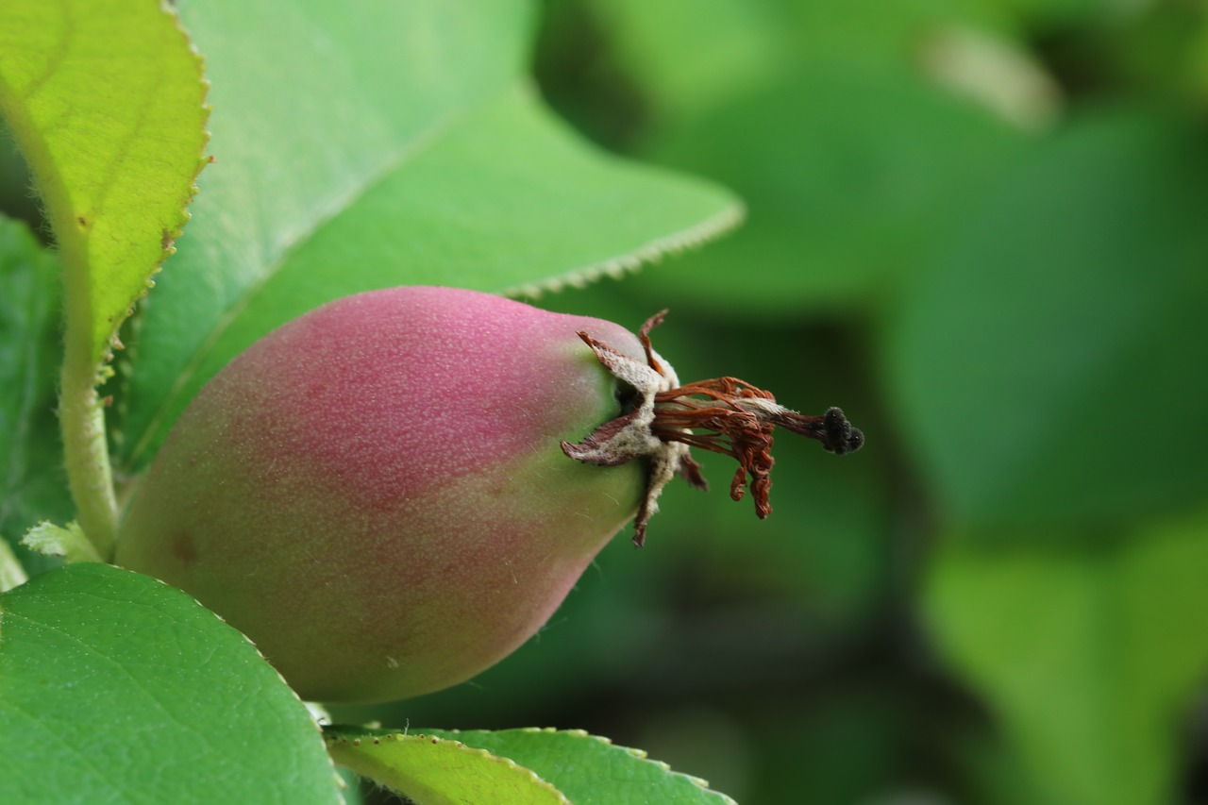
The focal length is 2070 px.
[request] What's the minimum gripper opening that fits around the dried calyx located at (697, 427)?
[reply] 0.014 meters
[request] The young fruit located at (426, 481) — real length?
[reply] 0.041 meters
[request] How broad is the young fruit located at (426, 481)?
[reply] 0.022 meters
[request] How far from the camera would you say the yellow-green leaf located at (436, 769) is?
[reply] 0.119 meters
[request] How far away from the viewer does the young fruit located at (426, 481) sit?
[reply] 0.113 meters
